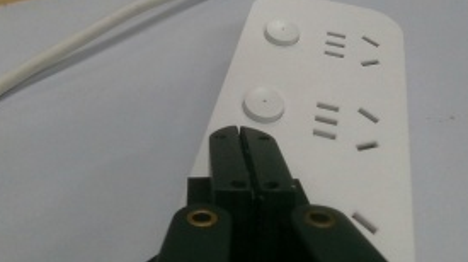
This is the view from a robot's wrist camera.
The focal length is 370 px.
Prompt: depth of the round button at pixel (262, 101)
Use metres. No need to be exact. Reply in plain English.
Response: The camera is separated from the round button at pixel (262, 101) by 0.13 m.

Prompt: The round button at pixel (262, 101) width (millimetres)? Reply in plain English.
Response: The round button at pixel (262, 101) has a width of 14 mm.

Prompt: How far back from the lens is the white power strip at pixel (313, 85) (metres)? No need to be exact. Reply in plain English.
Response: Along the camera's viewing axis, the white power strip at pixel (313, 85) is 0.14 m out.

